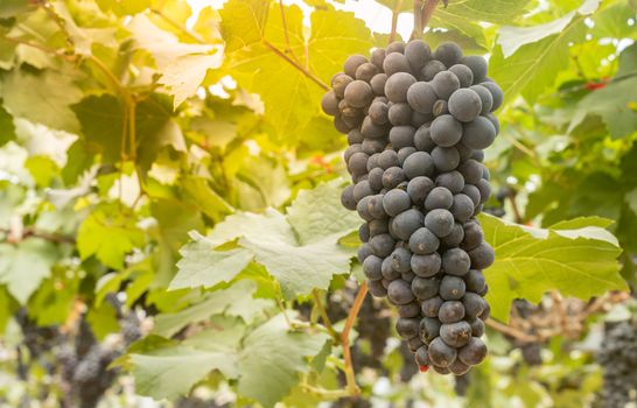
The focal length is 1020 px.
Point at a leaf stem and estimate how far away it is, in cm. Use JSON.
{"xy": [347, 340], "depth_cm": 74.2}
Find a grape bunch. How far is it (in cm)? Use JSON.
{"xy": [422, 189], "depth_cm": 55.6}
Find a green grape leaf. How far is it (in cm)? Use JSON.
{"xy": [295, 239], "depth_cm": 71.4}
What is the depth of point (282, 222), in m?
0.73
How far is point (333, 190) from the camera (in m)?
0.74
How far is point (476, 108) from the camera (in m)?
0.55
